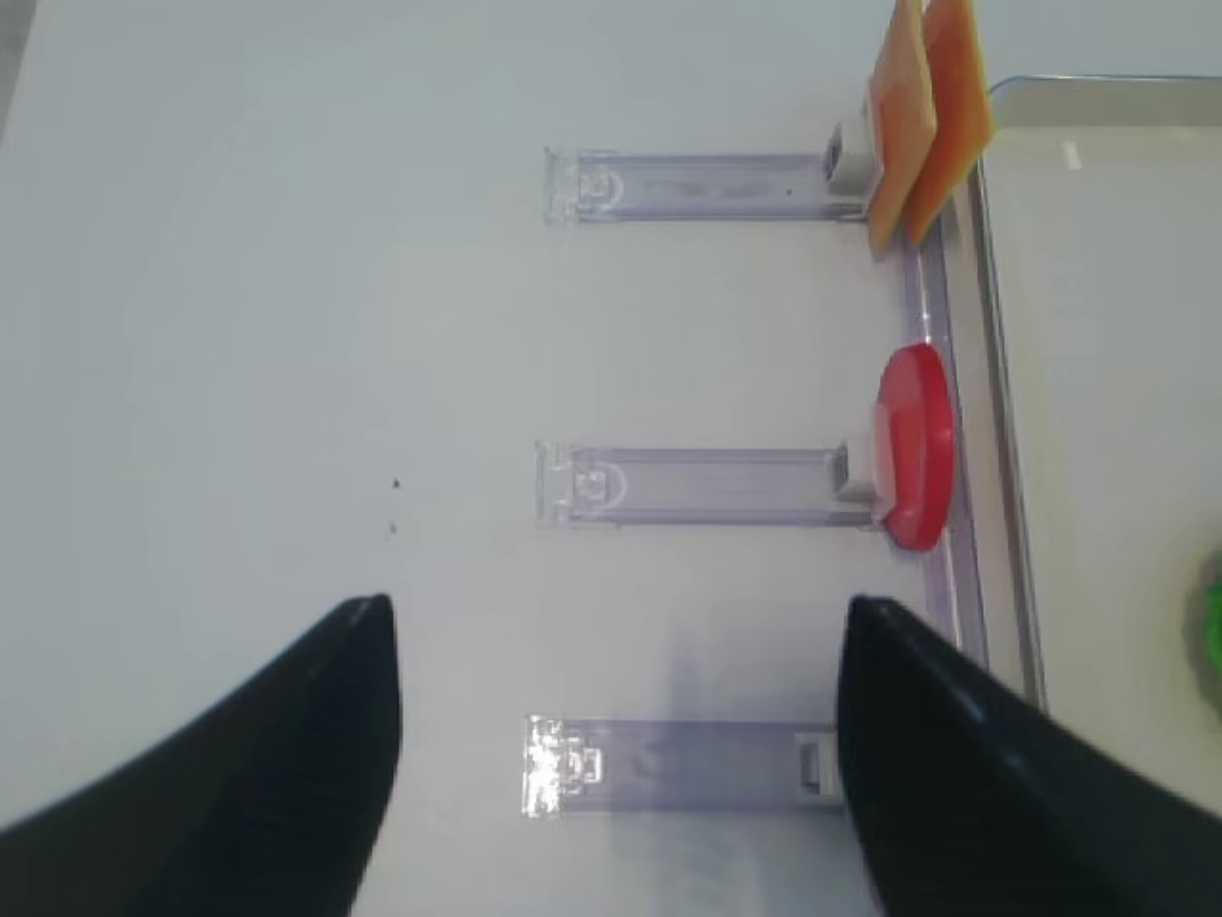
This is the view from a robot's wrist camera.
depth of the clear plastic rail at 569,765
Roughly 0.37 meters
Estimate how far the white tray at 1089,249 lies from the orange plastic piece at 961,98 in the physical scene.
Roughly 0.12 meters
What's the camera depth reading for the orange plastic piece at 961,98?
Roughly 0.37 meters
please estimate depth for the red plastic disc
Roughly 0.34 meters
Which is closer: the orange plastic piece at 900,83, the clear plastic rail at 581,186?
The orange plastic piece
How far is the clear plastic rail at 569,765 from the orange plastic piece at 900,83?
Roughly 0.31 meters
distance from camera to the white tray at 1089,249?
Roughly 0.44 meters
